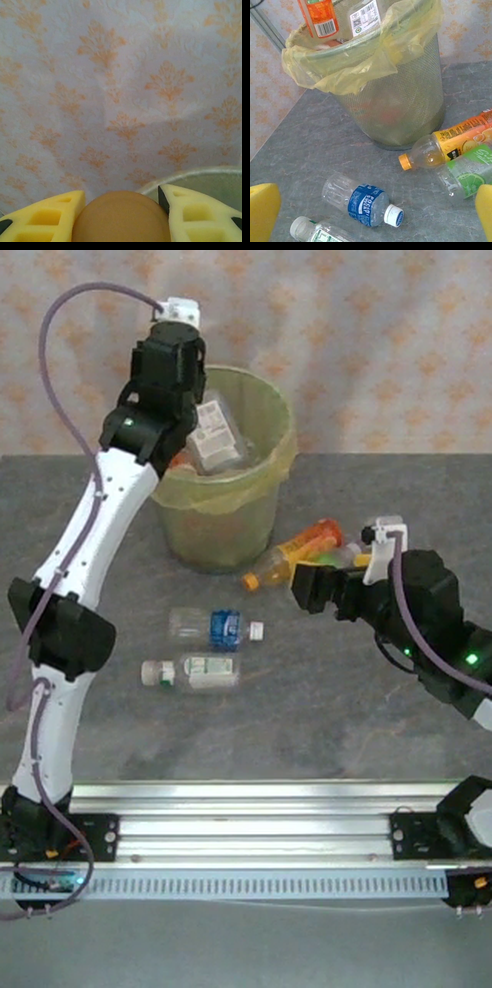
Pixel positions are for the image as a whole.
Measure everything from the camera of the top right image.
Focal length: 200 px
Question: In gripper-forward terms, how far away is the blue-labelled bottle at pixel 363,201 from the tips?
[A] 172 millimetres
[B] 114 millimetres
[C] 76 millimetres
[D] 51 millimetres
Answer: A

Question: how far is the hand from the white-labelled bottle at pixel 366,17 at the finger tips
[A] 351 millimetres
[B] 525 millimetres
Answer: A

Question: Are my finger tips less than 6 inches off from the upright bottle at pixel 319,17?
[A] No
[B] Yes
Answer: A

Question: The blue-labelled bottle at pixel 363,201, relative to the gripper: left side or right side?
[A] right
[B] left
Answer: B

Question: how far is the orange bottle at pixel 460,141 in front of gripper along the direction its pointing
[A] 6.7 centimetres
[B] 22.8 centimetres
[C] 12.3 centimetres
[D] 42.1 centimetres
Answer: B

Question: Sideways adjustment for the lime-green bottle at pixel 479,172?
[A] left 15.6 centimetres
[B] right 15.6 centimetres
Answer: B

